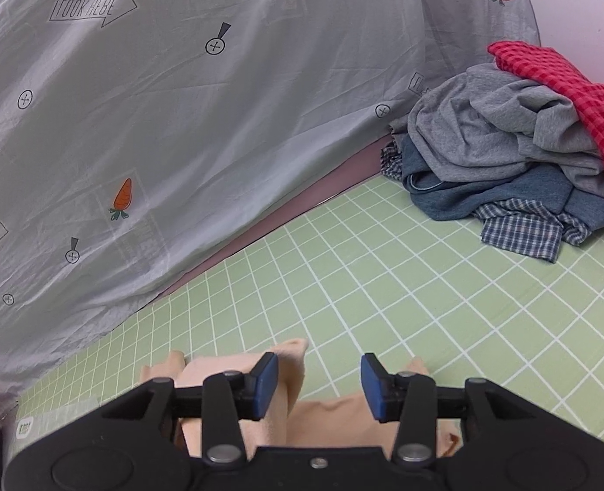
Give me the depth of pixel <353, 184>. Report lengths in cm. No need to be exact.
Approximately 56 cm
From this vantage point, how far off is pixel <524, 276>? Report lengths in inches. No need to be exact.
Approximately 11 in
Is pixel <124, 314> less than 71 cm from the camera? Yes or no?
Yes
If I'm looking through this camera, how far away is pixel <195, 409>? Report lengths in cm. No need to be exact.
Approximately 8 cm
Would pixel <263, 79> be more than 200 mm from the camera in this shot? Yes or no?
Yes
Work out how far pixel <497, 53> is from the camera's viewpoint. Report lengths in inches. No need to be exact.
Approximately 12 in
